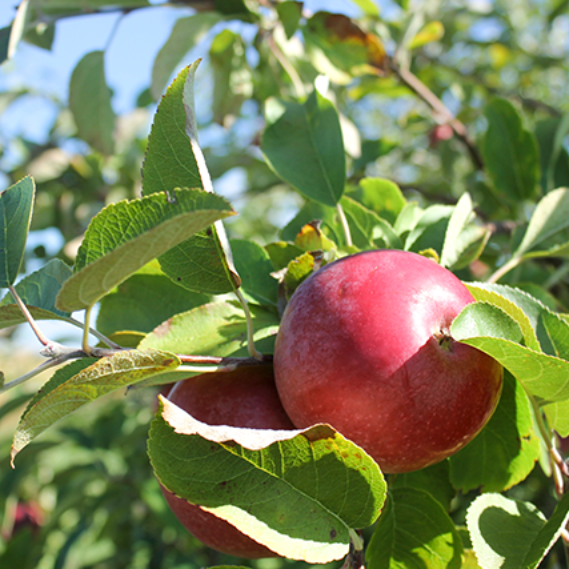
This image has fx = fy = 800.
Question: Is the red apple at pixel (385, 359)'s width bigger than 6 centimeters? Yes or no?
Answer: yes

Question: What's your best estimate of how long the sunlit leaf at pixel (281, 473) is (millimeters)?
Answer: 77 millimeters

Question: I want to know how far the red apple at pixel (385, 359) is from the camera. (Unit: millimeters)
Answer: 257 millimeters

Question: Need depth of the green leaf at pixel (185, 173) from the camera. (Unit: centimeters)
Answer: 27.3 centimeters

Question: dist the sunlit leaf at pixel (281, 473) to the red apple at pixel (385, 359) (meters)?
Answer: 0.049 meters

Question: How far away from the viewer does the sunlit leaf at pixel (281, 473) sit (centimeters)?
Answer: 25.6 centimeters

